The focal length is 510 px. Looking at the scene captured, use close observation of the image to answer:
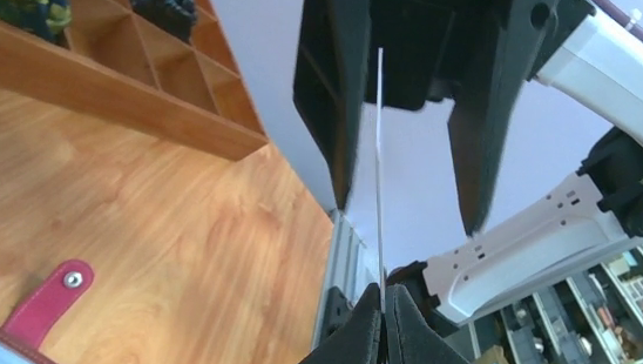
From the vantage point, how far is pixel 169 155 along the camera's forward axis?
50.9cm

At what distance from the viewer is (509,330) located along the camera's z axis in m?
4.654

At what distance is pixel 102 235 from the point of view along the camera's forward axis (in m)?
0.383

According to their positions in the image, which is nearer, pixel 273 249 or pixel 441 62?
pixel 441 62

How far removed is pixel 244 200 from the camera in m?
0.592

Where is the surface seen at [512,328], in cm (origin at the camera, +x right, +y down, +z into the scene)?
(186.8, 142.9, 467.7)

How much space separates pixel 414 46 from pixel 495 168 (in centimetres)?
6.9

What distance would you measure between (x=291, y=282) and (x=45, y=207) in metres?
0.291

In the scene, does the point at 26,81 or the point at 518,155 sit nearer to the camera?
the point at 26,81

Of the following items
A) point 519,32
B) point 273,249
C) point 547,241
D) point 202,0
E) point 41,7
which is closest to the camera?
point 519,32

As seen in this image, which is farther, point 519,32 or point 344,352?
point 519,32

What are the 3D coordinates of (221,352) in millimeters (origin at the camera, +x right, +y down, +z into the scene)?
(-82, 141, 422)

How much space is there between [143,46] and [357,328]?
0.428 metres

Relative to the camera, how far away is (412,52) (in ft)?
0.705

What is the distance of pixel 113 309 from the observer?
1.162ft

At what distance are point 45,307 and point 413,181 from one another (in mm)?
621

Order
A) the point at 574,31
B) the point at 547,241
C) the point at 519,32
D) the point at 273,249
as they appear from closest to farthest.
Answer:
the point at 519,32
the point at 574,31
the point at 547,241
the point at 273,249

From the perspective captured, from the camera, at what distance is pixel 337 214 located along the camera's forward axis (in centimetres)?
85.1

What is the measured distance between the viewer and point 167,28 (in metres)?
0.518

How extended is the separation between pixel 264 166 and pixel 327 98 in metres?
0.485

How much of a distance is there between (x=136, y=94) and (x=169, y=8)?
0.109 meters

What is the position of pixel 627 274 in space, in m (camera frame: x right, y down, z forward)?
(2.845, 0.847, 4.325)

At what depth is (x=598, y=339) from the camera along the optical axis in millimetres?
4018
